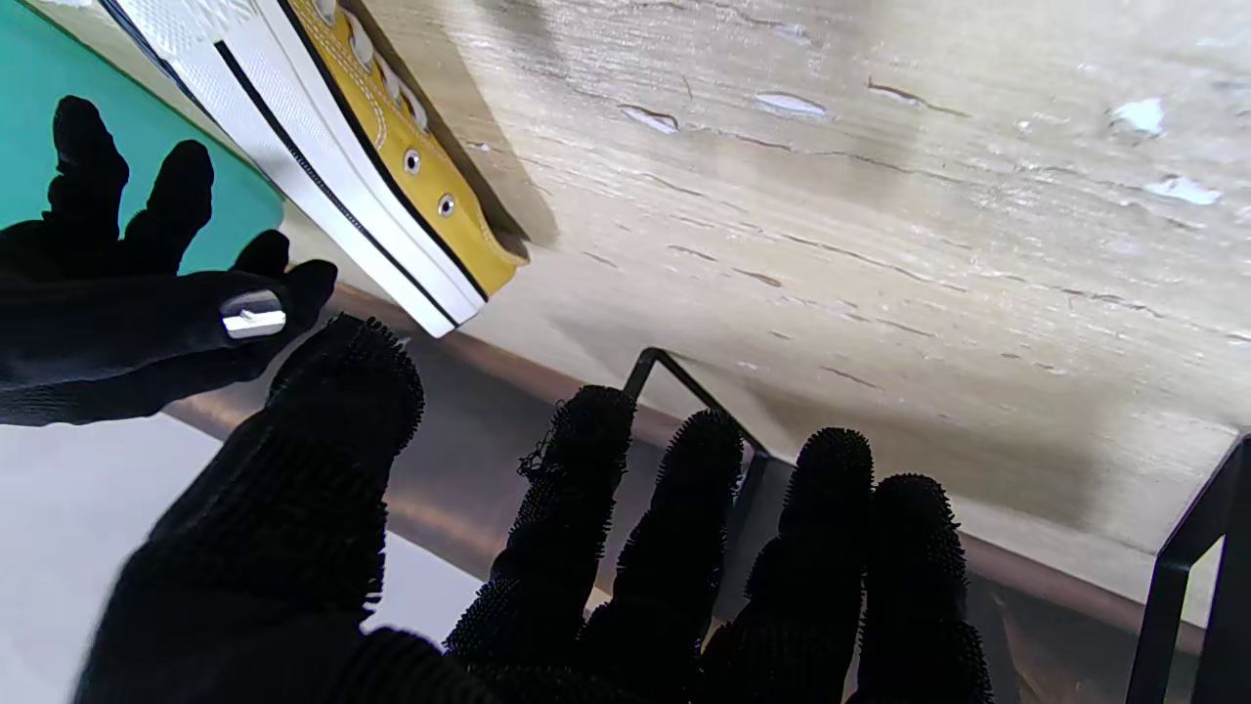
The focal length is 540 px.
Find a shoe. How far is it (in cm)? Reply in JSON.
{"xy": [297, 50], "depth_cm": 14.8}
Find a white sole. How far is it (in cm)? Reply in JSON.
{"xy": [232, 50], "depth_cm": 13.9}
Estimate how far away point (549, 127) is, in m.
0.192
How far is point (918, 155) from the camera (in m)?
0.134
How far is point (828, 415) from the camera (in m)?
0.324
